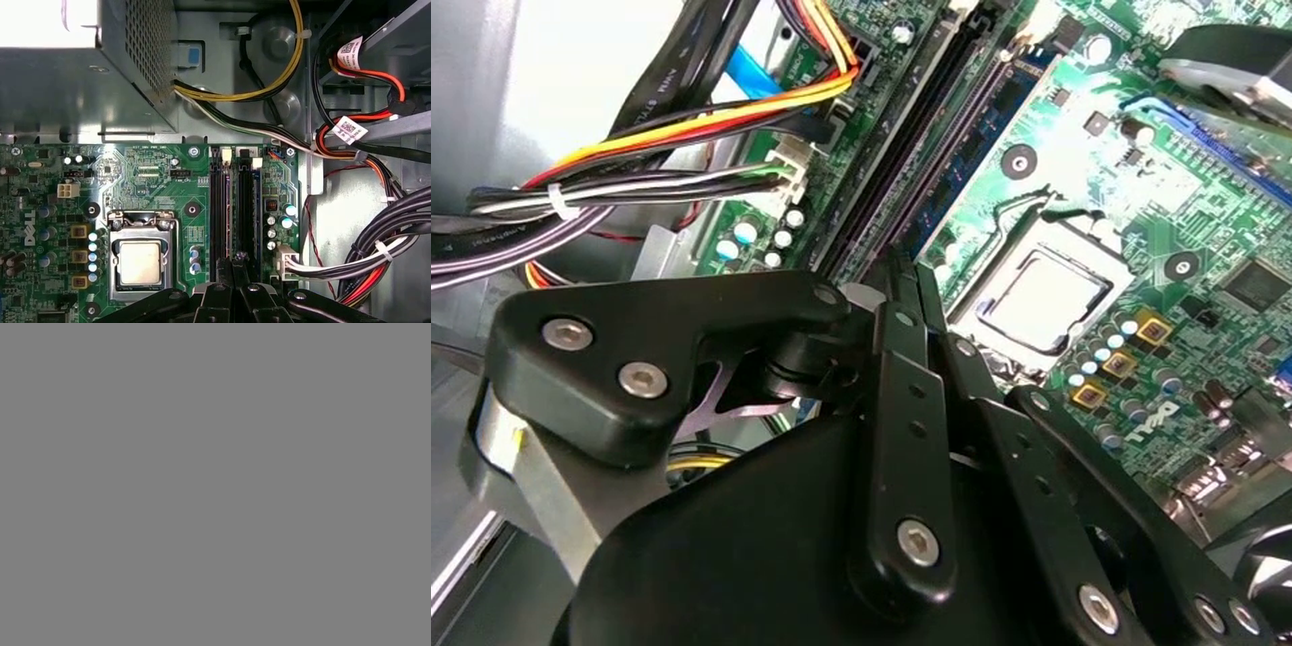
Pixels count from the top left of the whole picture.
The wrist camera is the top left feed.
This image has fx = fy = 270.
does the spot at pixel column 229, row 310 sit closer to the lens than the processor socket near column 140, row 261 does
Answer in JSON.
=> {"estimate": true}
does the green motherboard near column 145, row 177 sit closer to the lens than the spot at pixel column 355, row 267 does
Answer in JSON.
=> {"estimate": false}
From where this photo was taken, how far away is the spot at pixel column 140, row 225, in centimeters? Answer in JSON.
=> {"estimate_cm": 19.7}
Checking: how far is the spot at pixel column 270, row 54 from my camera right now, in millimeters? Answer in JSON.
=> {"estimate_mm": 215}
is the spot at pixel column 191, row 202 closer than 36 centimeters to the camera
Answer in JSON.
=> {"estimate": true}
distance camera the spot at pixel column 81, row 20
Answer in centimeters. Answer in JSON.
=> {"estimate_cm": 6.0}
